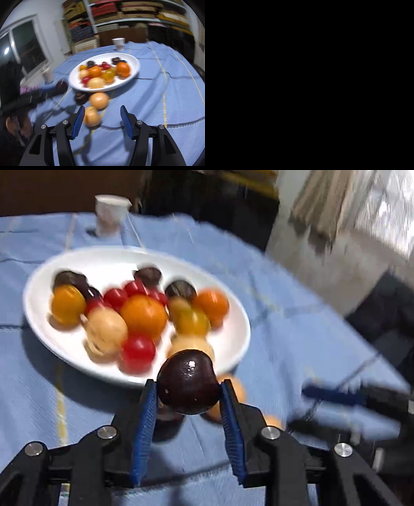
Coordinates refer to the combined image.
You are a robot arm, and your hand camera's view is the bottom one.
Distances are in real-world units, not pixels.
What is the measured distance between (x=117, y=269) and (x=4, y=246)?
24.5 centimetres

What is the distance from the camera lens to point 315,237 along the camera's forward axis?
4.854ft

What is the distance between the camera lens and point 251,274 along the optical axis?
0.479 m

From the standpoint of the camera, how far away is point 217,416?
198mm

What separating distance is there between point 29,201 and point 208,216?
104.1 cm

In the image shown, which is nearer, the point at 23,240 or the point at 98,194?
the point at 23,240

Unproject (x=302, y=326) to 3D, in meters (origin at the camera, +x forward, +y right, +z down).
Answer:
(0.401, 0.167, -0.018)

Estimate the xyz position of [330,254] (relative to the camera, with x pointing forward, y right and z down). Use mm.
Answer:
(1415, 833, -543)

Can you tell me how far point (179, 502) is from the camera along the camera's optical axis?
0.457 feet

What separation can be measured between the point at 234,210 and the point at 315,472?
1.625 meters

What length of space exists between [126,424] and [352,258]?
1.633 m

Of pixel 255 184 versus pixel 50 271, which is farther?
pixel 255 184

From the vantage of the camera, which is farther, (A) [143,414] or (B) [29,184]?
(B) [29,184]

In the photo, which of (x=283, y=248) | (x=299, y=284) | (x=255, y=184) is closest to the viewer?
(x=299, y=284)

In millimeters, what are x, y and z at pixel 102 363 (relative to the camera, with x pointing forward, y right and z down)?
(197, -89, 22)

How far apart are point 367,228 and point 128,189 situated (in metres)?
1.529

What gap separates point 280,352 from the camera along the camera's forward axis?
309 millimetres

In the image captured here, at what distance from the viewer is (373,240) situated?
1.184 meters

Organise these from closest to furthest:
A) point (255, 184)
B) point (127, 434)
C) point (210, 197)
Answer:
point (127, 434) → point (210, 197) → point (255, 184)

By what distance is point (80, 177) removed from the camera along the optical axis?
0.924 m

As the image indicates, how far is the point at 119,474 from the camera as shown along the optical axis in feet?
0.204

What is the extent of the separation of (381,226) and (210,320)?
1.635 metres

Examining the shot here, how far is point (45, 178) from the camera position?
82.3cm
